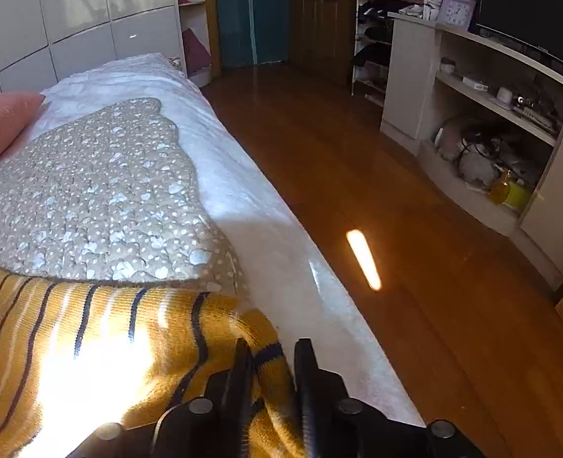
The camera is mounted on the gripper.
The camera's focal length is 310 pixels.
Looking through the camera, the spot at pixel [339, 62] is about 84.0 inches away.
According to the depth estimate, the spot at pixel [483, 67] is 40.9 inches from the camera.
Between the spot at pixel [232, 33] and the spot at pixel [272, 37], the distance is 17.2 inches.
